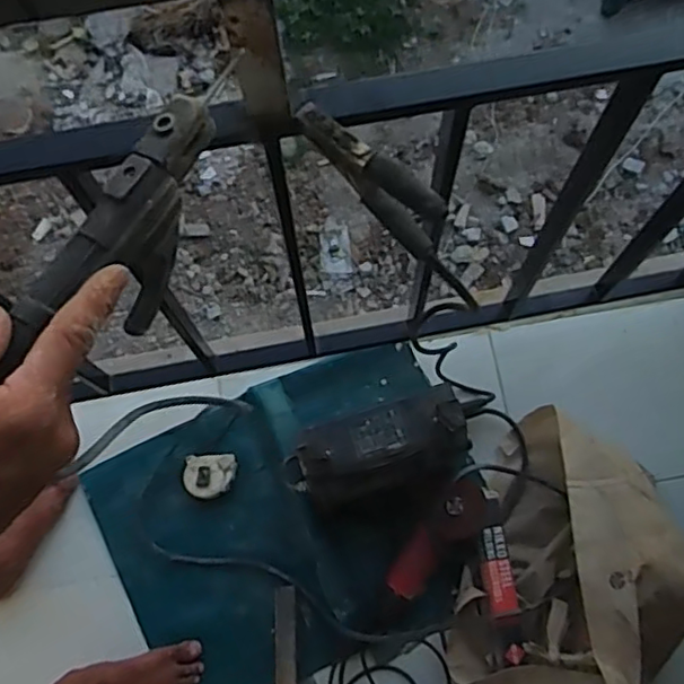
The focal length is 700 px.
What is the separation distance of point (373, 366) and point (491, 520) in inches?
13.45

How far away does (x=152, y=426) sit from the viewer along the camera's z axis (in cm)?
121.7

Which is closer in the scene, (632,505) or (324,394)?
(632,505)

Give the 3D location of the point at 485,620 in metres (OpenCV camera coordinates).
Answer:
(0.225, 0.434, 1.049)

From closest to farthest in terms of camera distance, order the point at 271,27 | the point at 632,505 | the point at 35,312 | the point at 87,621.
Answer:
the point at 35,312
the point at 271,27
the point at 632,505
the point at 87,621

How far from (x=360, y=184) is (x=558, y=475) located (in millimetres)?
759

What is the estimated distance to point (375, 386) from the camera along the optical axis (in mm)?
1253

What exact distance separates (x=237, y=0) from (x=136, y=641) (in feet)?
3.296

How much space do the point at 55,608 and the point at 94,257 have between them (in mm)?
970

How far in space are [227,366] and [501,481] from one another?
49.6 centimetres

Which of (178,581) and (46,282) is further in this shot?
(178,581)

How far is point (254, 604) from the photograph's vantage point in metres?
1.134

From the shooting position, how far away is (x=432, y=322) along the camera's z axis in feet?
3.792

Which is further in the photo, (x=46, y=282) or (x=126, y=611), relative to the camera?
(x=126, y=611)

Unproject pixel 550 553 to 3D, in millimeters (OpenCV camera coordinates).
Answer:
(347, 353, 1125)

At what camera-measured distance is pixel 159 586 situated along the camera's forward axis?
1.145 m

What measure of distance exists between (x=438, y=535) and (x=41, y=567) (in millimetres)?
663

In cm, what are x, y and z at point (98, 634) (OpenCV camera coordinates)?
(-39.4, 47.6, 111.6)

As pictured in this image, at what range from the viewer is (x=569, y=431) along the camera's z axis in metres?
1.121

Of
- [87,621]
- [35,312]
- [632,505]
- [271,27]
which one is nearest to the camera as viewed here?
[35,312]

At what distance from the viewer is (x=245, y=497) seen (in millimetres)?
1181

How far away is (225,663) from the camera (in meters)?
1.106

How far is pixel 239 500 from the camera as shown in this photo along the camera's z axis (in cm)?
118.1
